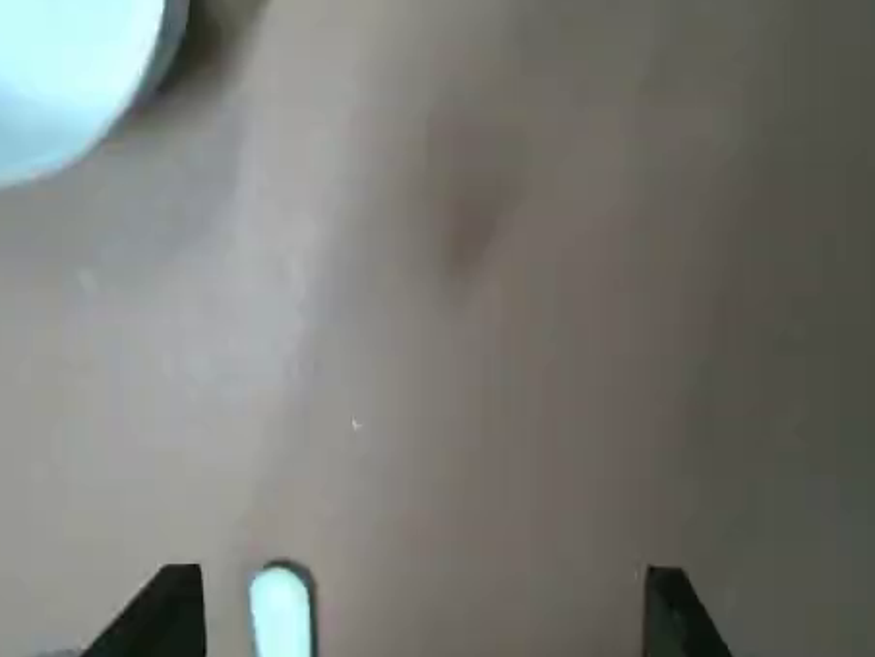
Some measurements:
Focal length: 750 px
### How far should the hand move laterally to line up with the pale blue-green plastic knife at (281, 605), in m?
0.063 to the left

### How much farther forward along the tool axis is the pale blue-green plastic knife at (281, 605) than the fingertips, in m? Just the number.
0.113

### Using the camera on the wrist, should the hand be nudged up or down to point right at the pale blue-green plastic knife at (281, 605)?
down

